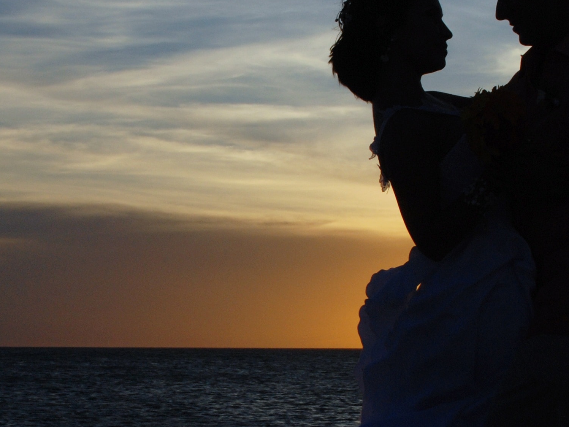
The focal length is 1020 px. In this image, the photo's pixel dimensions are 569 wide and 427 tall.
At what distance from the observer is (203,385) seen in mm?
43394

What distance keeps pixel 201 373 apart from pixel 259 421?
36893 mm

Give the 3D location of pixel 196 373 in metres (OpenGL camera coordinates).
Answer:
(-5.22, -9.45, -59.75)

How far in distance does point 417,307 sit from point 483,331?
0.22 m

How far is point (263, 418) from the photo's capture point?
23.7 m

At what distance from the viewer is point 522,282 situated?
308 cm

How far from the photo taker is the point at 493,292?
310 centimetres

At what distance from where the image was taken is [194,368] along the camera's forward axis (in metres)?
69.1

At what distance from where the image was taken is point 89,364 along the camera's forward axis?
75822mm

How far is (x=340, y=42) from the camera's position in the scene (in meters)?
3.42

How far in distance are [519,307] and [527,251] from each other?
0.18 meters

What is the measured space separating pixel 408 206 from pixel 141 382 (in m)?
43.8

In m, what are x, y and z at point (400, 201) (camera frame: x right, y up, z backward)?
(0.36, 0.03, -3.23)

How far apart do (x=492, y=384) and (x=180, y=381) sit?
45.9 m

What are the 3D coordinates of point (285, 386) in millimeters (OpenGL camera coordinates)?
(29, -7369, -43218)

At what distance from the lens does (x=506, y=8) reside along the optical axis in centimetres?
313

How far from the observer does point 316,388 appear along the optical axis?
41.5 m
